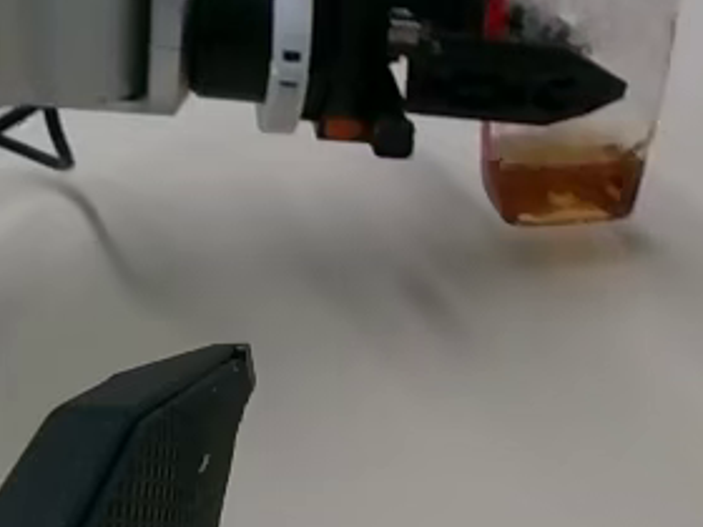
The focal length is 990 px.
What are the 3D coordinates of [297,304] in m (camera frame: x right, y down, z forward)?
(-0.017, 0.014, 0.342)

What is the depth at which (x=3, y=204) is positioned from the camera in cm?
39.2

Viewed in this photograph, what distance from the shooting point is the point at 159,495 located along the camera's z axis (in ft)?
0.262

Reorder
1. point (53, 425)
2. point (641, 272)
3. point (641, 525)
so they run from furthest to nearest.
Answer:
point (641, 272) → point (641, 525) → point (53, 425)

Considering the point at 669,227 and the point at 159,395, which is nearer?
the point at 159,395

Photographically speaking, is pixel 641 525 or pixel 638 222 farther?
pixel 638 222

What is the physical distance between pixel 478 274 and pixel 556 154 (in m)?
0.053

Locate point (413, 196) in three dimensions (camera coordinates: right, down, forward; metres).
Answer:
(0.025, -0.026, 0.397)

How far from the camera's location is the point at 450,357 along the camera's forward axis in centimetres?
32.1

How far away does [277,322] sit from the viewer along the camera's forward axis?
0.335 m

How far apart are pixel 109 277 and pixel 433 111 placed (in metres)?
0.125

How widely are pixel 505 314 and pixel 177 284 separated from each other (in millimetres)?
113

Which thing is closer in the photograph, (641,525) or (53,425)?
(53,425)

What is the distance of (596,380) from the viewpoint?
0.311 m

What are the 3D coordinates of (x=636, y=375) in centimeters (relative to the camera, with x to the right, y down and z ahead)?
(9.2, 3.6, 31.3)

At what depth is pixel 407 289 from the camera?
1.146 feet

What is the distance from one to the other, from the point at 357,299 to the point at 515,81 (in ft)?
0.300

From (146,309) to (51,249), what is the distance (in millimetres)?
51

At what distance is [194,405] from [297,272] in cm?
26.9

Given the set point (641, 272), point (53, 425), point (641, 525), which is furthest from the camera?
point (641, 272)

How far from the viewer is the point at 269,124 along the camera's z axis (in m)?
0.337

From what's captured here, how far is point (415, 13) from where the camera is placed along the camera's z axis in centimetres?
32.4

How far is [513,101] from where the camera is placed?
1.094 ft
